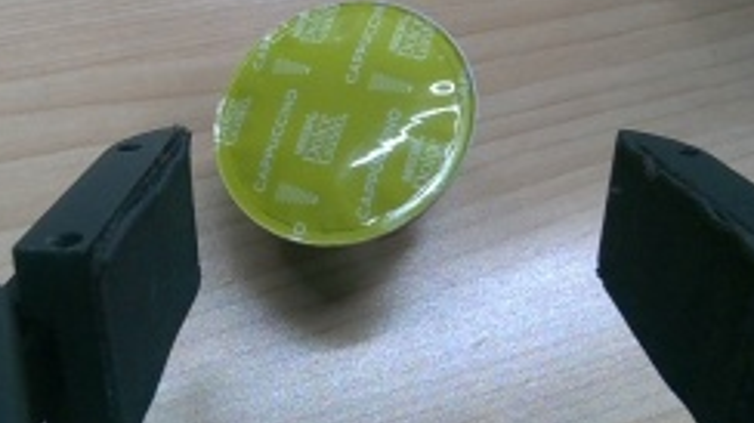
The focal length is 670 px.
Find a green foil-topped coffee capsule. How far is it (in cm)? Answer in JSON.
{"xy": [347, 112], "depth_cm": 12.7}
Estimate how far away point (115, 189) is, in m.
0.084
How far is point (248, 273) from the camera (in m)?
0.149
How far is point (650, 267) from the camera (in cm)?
9.6
